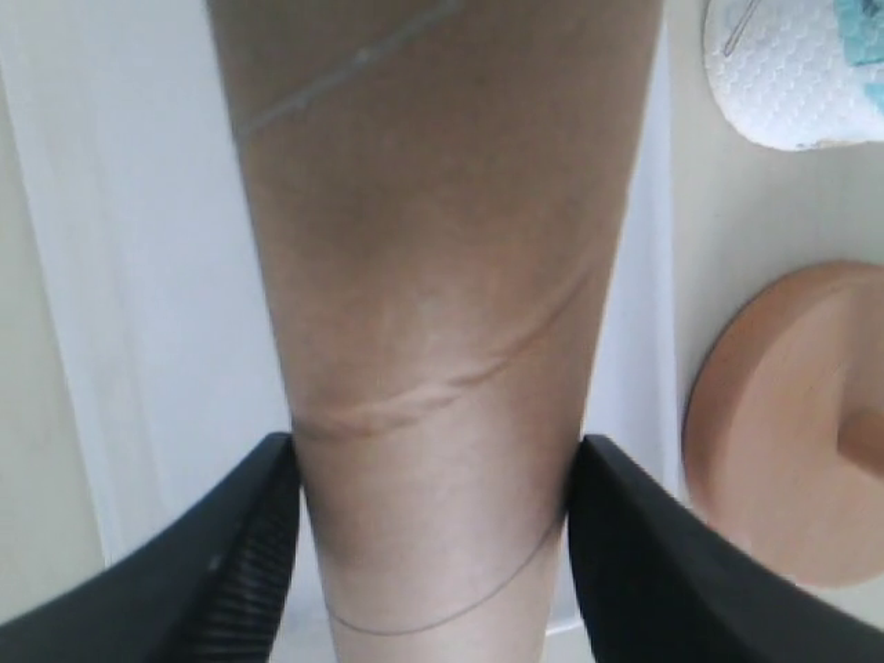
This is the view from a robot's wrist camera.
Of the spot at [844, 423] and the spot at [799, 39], the spot at [844, 423] is lower.
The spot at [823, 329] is 20 millimetres above the work surface.
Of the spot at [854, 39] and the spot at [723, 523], the spot at [854, 39] is higher.
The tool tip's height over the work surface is 109 millimetres.
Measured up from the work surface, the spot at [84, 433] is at 0 millimetres.
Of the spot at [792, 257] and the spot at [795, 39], the spot at [795, 39] is higher.
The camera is 219 millimetres above the work surface.
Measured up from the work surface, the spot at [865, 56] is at 66 millimetres.
